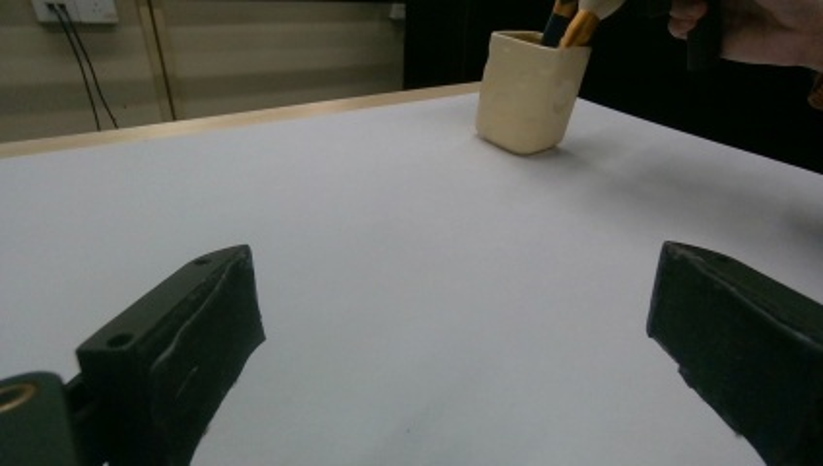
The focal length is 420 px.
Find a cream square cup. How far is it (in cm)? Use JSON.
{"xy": [532, 72], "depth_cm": 39.6}
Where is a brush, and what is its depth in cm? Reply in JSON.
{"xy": [581, 24], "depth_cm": 39.8}
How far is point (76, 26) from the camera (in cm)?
110.5
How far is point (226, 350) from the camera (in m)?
0.078
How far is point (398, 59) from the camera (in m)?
1.859
